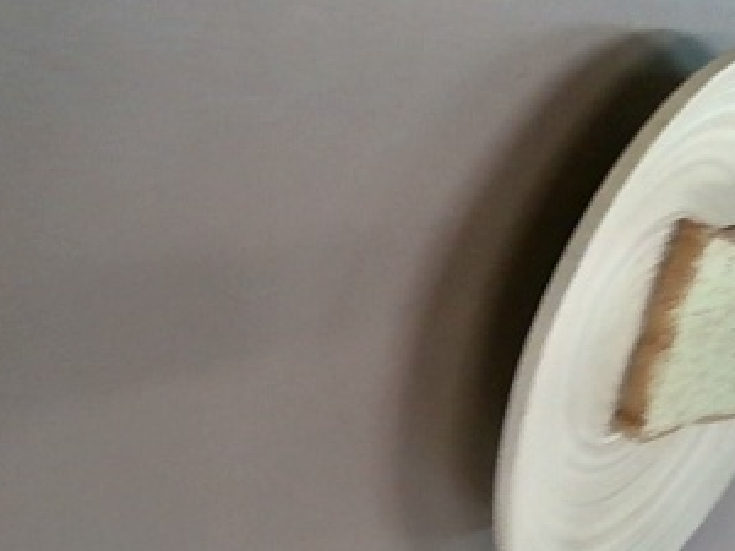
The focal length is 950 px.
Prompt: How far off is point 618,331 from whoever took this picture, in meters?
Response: Roughly 0.457 m.

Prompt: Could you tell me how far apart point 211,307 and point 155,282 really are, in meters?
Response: They're about 0.023 m apart.

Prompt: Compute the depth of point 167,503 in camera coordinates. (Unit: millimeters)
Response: That's 302 mm.

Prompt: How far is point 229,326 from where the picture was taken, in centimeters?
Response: I'd say 29.8 cm.

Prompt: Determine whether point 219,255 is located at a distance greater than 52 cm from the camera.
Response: No.

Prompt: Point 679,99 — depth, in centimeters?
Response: The depth is 36.8 cm.

